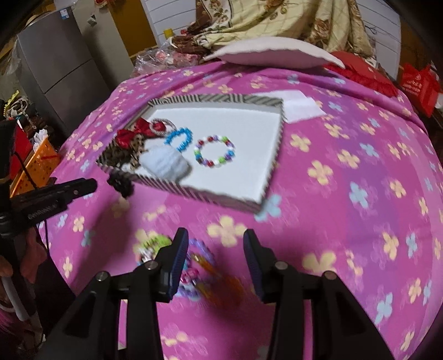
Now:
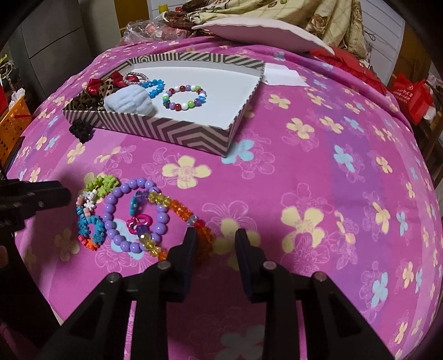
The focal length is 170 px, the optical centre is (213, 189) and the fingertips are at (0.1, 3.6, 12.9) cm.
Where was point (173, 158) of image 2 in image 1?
[214, 218]
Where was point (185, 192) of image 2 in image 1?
[228, 249]
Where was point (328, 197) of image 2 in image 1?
[342, 238]
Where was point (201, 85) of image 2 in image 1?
[227, 135]
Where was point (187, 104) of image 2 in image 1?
[218, 160]
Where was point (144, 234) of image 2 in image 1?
[198, 283]
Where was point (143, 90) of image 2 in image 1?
[176, 151]
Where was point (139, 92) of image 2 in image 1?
[174, 155]
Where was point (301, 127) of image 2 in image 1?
[321, 171]
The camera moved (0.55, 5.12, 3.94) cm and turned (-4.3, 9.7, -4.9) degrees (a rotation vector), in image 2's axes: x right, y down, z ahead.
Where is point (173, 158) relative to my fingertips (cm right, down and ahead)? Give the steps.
Match in image 1: (214, 218)
Lens distortion: small
With the camera's turn undone = (214, 218) rotated by (4.3, -9.7, 4.9) degrees = (183, 204)
Disparity in y = 204 - 158 = 46 px
Pixels from centre = 204 - 189 = 15 px
Depth = (focal length × move down - pixels from centre × move ahead) / disparity = (170 × 5.12 - 15 × 3.94) / 46 = (870.4 - 59.1) / 46 = 811.3 / 46 = 17.6 cm
Right of the camera ≈ -4.3 cm
Down from the camera ≈ -3.3 cm
Offset = (right, down, depth) - fingertips = (-4.3, -3.3, 17.6) - (0.1, 3.6, 12.9) = (-4.4, -6.9, 4.7) cm
Between the fingers? no
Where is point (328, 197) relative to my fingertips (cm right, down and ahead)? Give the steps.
Match in image 1: (342, 238)
Lens distortion: too large to triangulate
Depth by eye ≈ 14.2 cm
Right of the camera ≈ 11.6 cm
Down from the camera ≈ 0.8 cm
Offset = (right, down, depth) - fingertips = (11.6, 0.8, 14.2) - (0.1, 3.6, 12.9) = (11.5, -2.8, 1.3) cm
Between the fingers? no
